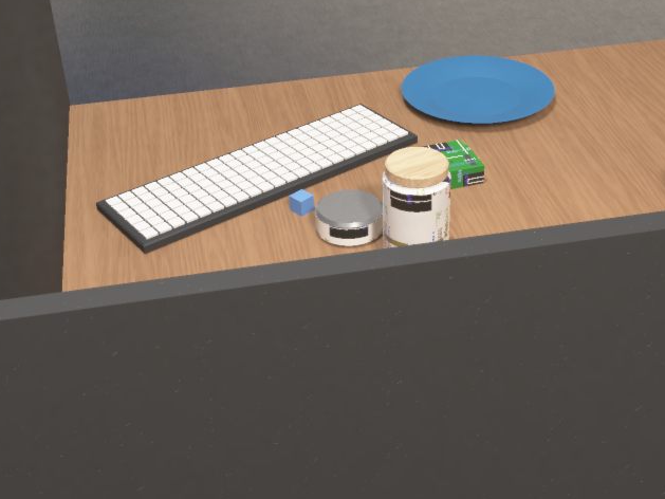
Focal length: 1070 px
Length of the straight line joining the keyboard at (252, 177) and the cube at (301, 202)?
[1] 0.22 m [2] 0.10 m
=> 2
Distance of pixel (227, 198) from camera < 0.7 m?
[1] No [2] Yes
=> 1
Depth ordering question: pixel (413, 172) in front of pixel (353, 139) relative to the camera?
[1] Yes [2] No
=> 1
